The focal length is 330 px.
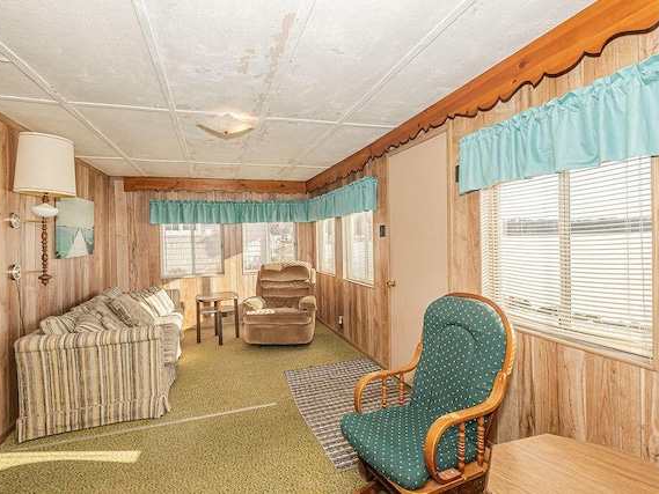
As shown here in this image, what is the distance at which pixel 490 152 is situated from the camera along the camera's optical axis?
6.88ft

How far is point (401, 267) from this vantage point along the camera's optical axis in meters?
3.23

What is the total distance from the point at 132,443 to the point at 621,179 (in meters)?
3.31

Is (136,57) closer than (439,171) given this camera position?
Yes

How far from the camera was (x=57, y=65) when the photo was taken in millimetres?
1773

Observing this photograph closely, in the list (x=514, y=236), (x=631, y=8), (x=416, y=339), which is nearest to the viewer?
(x=631, y=8)

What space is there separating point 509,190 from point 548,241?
41 cm

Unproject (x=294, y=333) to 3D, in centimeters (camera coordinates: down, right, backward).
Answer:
(115, -47, -433)

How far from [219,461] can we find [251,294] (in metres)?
3.66

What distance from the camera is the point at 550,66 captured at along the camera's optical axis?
1706 millimetres

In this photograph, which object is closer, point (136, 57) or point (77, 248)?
point (136, 57)

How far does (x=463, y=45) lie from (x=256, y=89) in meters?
1.27

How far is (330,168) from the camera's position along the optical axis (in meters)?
4.77

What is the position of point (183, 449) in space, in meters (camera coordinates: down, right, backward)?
(1.41, -1.02, -2.25)

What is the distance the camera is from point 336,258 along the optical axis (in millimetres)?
5024

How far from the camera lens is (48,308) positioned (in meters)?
3.00

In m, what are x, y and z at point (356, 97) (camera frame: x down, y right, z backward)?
(-1.07, 0.19, -2.37)

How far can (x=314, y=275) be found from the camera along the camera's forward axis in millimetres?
5037

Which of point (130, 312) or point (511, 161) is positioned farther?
point (130, 312)

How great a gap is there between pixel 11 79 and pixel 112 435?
2506 mm

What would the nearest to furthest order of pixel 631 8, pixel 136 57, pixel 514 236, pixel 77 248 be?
1. pixel 631 8
2. pixel 136 57
3. pixel 514 236
4. pixel 77 248

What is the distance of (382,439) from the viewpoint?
163 centimetres

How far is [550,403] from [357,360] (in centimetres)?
235
